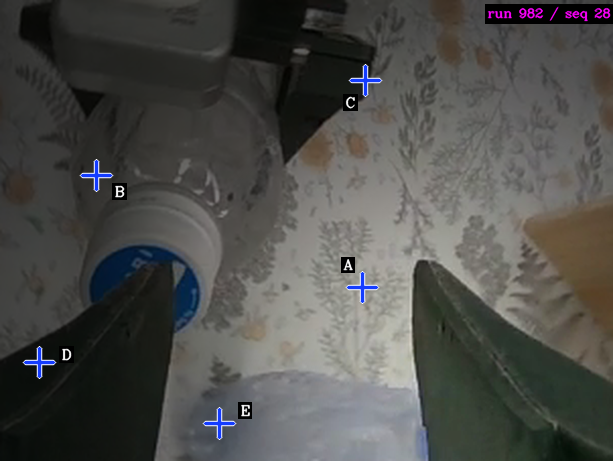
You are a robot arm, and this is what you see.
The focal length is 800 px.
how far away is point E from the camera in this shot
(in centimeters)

49.6

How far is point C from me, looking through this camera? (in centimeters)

24.3

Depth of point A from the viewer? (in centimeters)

57.8

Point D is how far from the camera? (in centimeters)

9.6

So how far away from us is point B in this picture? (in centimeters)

21.4

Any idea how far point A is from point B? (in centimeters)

38.1

